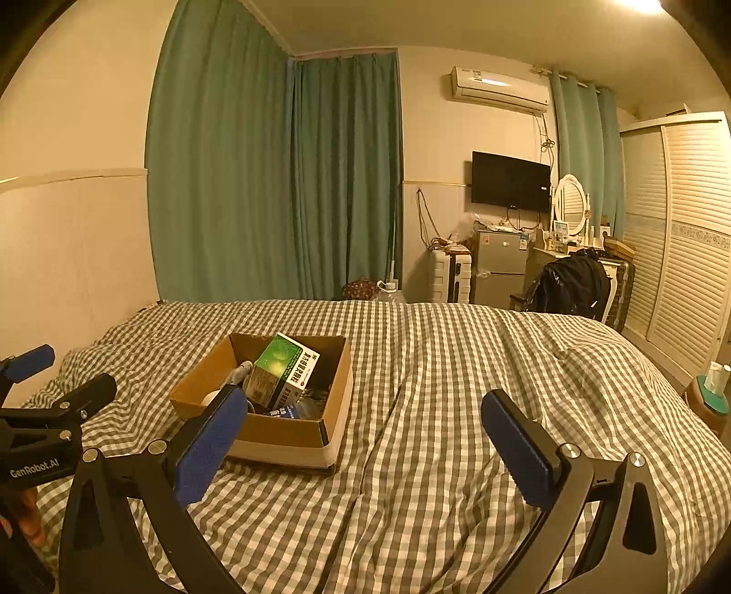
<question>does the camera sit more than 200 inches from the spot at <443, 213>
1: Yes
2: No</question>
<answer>2</answer>
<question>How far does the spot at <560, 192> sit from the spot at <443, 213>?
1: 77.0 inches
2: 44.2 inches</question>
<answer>2</answer>
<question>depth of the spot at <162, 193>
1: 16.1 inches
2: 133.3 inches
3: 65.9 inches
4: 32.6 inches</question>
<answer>4</answer>
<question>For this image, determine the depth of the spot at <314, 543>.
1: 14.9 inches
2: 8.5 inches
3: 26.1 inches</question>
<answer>2</answer>
